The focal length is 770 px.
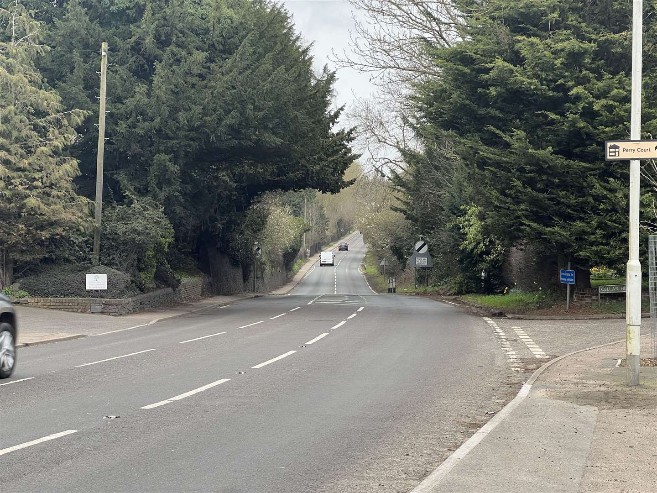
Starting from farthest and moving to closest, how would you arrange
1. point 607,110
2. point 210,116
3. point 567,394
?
point 210,116 > point 607,110 > point 567,394

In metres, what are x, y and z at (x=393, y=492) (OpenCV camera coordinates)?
(0.51, 1.92, 5.98)

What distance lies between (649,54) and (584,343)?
1105cm

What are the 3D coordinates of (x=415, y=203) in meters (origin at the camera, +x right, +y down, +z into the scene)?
(5.74, -2.83, 50.44)

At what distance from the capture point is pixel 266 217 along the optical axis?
48.6 m

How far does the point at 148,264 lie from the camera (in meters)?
28.9

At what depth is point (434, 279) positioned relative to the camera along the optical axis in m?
56.3

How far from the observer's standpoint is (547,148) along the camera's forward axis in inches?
909

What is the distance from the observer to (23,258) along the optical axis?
2550cm

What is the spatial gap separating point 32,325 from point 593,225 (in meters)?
16.5

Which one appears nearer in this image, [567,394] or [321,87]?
[567,394]

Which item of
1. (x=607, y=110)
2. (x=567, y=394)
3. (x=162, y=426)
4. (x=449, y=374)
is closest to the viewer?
(x=162, y=426)

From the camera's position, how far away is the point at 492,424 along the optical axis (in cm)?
834

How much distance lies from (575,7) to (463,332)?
38.3 ft

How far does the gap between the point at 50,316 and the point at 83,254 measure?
456 cm

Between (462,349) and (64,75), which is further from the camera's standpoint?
(64,75)

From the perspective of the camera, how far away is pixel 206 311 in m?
30.5

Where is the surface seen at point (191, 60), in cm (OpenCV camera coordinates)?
(-526, -713, 2953)

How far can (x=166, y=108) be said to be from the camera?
93.2ft

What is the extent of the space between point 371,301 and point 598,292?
40.7 feet

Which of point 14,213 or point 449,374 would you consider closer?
point 449,374

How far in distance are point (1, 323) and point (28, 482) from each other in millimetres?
5870

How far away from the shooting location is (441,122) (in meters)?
27.2
